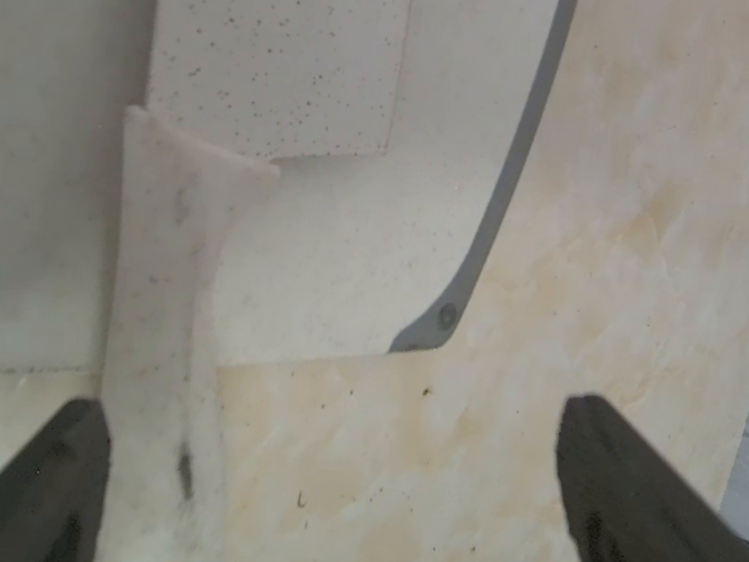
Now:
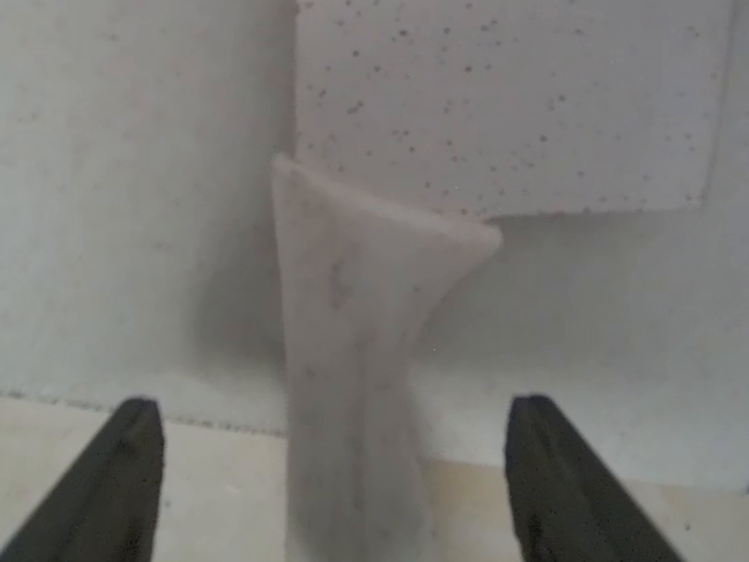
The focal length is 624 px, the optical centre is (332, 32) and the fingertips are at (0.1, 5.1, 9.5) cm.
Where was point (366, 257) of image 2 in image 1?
[201, 184]
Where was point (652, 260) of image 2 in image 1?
[353, 192]
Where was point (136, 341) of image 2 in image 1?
out of view
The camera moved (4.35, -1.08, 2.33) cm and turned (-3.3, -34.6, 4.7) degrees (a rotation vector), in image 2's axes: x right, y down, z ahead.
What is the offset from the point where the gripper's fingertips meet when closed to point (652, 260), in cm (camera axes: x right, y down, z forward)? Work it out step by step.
Match in image 1: (353, 192)
Lens distortion: small
With the camera's turn undone = (353, 192) rotated by (3.3, 34.6, -4.7) degrees = (807, 167)
Shift in x = 807 - 652 = 155 px
Pixels from centre = 807 - 332 = 475 px
Depth = (focal length * move right - pixels from centre * move ahead) / shift = (624 * 4.35 - 475 * 2.33) / 155 = (2714.4 - 1106.75) / 155 = 1607.65 / 155 = 10.4 cm
Right of the camera: about 5.4 cm
Down from the camera: about 3.5 cm
From the fingertips = (right, down, depth) - fingertips = (5.4, 3.5, 10.4) - (0.1, 5.1, 9.5) = (5.3, -1.6, 0.9) cm
Would closing now pinch that exact spot? no
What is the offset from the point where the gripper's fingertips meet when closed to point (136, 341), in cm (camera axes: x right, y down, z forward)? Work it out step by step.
Match in image 1: out of view, so can't triangulate
Depth: about 10.6 cm
Right of the camera: about -3.3 cm
Down from the camera: about 4.9 cm
From the fingertips = (right, down, depth) - fingertips = (-3.3, 4.9, 10.6) - (0.1, 5.1, 9.5) = (-3.4, -0.2, 1.1) cm
Would closing now pinch that exact spot? maybe
